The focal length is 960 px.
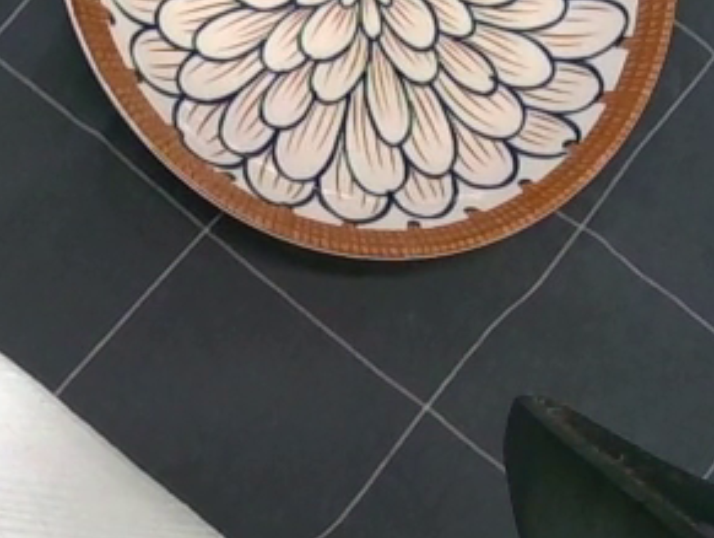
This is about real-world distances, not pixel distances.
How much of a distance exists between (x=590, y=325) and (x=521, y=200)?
0.060 m

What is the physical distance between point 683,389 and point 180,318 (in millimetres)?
184

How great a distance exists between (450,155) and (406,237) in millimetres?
42

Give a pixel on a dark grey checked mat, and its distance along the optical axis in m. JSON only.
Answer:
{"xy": [217, 315], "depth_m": 0.320}

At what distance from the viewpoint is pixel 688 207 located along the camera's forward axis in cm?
36.7

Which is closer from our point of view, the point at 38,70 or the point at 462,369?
the point at 38,70

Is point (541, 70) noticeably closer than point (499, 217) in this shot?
No

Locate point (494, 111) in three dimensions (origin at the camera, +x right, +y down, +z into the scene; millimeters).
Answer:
(47, -54, 343)

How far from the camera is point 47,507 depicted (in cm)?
30.4

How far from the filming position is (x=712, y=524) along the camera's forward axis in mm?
94

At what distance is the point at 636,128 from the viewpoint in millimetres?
366

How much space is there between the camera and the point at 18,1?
311 millimetres

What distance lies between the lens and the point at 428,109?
0.339 meters

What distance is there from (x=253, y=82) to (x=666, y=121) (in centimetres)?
15.5

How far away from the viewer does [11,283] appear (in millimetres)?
302

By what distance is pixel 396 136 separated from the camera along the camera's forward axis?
1.098 ft

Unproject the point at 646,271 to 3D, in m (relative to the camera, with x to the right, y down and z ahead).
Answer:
(0.104, 0.001, 0.360)
